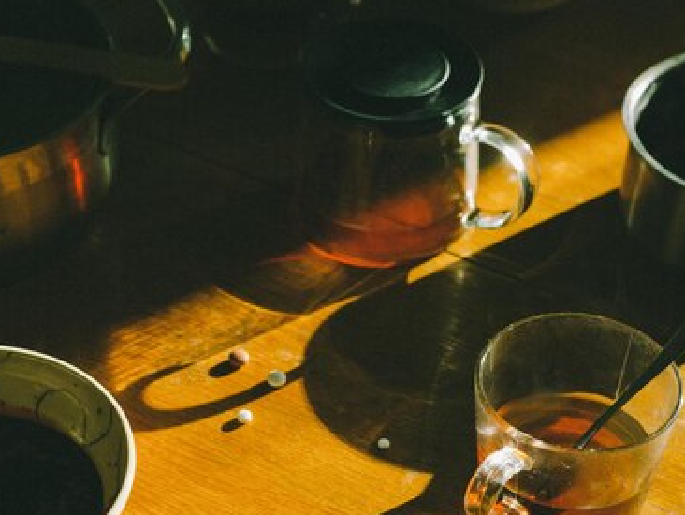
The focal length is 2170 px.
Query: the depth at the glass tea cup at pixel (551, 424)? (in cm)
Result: Looks like 112.4 centimeters.
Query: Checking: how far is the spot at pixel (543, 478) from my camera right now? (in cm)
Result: 105.4 centimeters, roughly.
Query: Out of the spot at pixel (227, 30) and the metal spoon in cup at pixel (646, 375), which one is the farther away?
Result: Probably the spot at pixel (227, 30).
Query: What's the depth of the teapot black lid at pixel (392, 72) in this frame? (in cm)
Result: 116.6 centimeters or so.
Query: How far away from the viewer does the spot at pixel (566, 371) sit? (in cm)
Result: Approximately 113.4 centimeters.
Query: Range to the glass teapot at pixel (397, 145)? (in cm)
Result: That's 115.6 centimeters.
